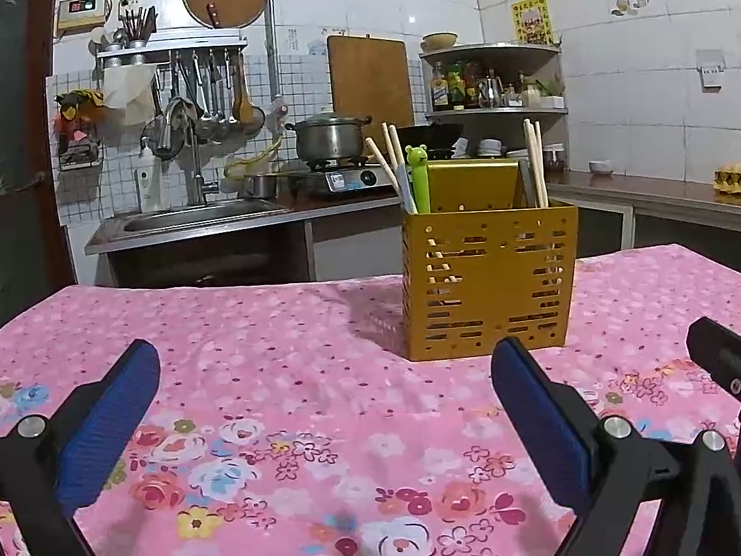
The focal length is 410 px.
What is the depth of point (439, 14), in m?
1.966
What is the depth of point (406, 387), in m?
0.292
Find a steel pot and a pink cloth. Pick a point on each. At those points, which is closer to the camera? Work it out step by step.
Steel pot: at (328, 136), depth ~ 138.5 cm
Pink cloth: at (314, 496), depth ~ 19.3 cm
Depths: 19.3 < 138.5
Closer: pink cloth
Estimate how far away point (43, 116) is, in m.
1.260
